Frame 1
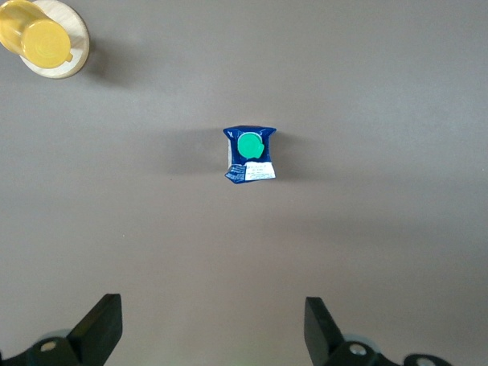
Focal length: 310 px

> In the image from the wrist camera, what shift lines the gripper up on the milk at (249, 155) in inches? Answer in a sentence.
For a straight-on approach to the milk at (249, 155), shift the end effector 1.2 inches right and 3.7 inches up.
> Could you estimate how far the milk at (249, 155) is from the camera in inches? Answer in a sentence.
The milk at (249, 155) has a depth from the camera of 15.7 inches.
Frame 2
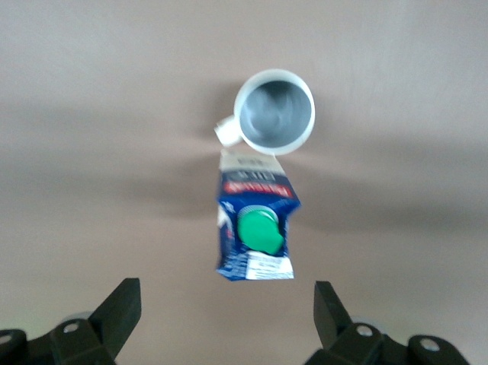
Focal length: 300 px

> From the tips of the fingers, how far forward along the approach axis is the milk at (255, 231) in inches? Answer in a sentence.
Along where the gripper points, the separation between its tips and the milk at (255, 231) is 2.6 inches.
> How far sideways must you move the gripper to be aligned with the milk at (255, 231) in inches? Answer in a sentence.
Laterally, the milk at (255, 231) lies away from the gripper tips by 0.7 inches right.
